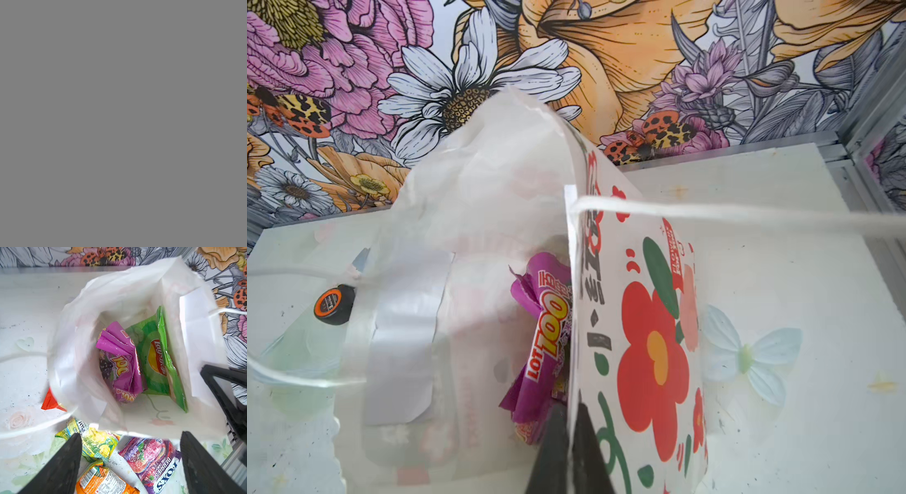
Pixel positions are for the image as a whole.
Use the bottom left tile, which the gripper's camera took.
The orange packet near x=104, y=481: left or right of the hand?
Left
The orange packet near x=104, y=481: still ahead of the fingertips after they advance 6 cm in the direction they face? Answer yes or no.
Yes
